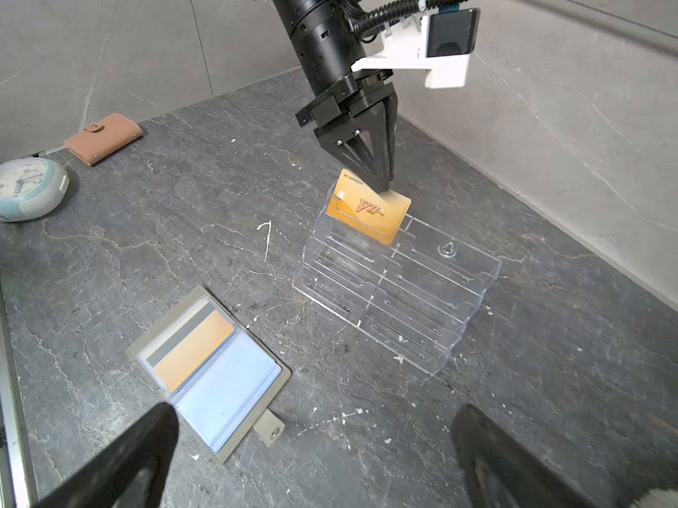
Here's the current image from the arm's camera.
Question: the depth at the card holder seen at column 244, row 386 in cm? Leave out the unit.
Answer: 29.9

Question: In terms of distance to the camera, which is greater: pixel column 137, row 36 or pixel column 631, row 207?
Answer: pixel column 137, row 36

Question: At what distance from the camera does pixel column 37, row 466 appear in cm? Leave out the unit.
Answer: 24.7

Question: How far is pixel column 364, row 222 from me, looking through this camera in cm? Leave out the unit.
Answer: 35.0

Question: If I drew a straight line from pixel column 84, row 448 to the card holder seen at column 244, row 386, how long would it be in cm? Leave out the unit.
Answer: 15.7

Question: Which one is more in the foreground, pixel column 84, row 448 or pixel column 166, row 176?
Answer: pixel column 84, row 448

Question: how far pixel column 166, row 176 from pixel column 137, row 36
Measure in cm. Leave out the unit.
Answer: 28.0

